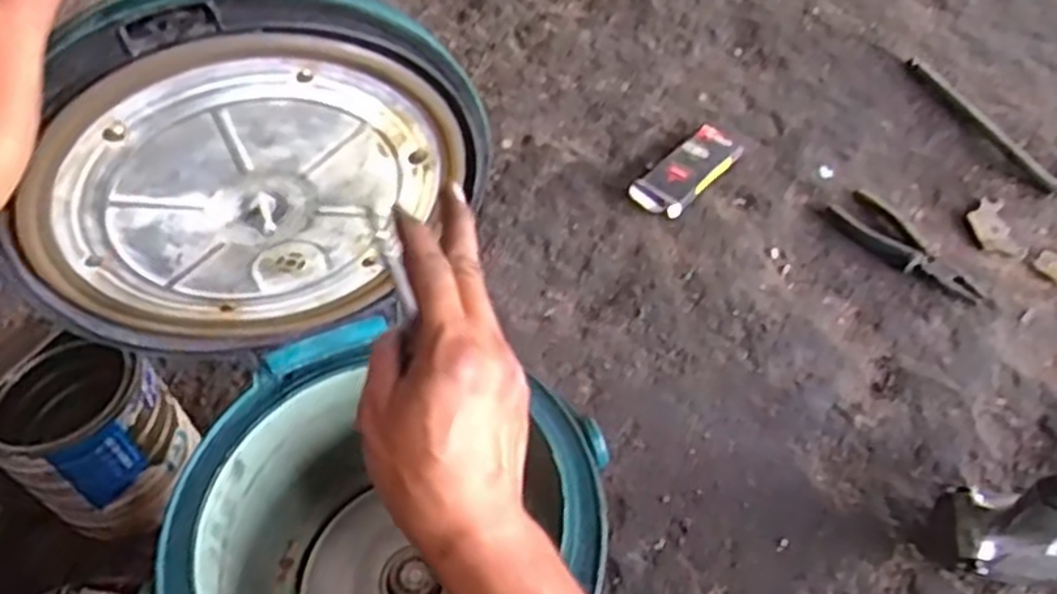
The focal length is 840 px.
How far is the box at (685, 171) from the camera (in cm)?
95.2
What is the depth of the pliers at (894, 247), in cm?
88.2
